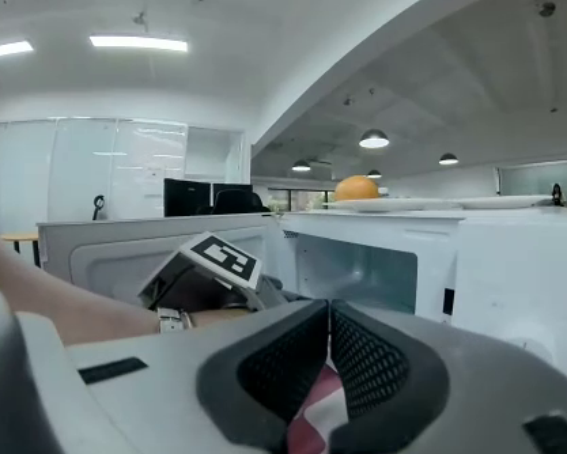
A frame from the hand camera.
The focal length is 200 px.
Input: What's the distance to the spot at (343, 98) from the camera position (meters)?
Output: 3.44 m.
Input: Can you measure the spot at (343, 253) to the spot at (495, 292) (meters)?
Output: 0.43 m.
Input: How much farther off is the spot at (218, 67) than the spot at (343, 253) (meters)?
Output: 2.52 m.
